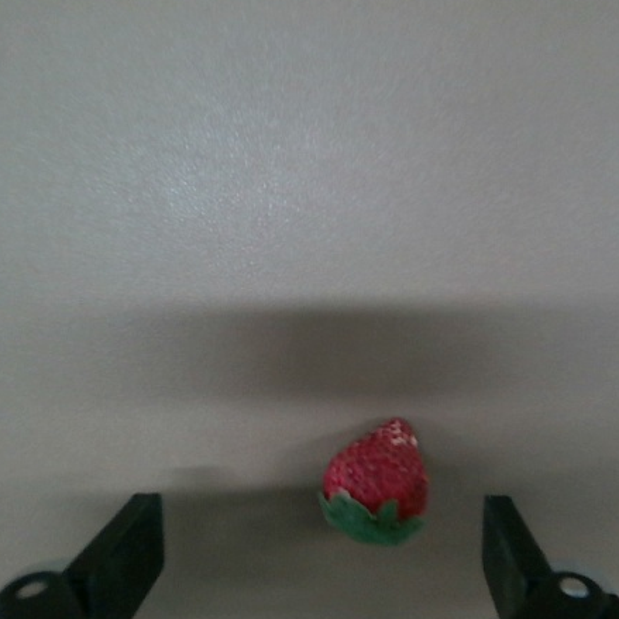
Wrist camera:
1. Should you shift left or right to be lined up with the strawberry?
right
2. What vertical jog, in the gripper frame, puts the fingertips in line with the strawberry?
1.3 cm up
